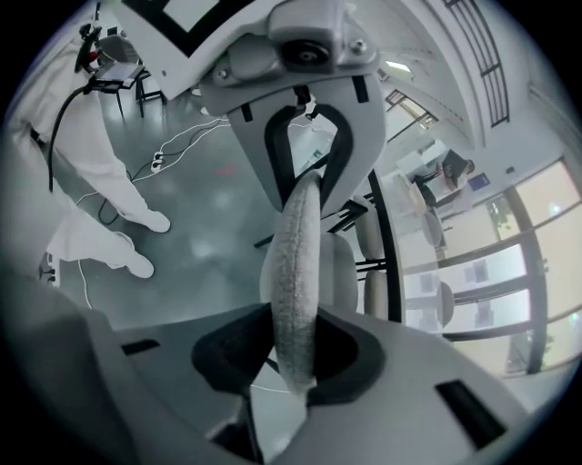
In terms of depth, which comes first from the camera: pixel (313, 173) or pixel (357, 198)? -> pixel (313, 173)
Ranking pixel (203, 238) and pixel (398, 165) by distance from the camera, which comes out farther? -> pixel (398, 165)
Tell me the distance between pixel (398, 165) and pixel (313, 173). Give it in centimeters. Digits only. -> 410.6
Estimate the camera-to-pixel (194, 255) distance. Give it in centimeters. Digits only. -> 69.2
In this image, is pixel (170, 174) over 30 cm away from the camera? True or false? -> true
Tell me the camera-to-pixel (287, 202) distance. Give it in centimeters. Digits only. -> 9.3
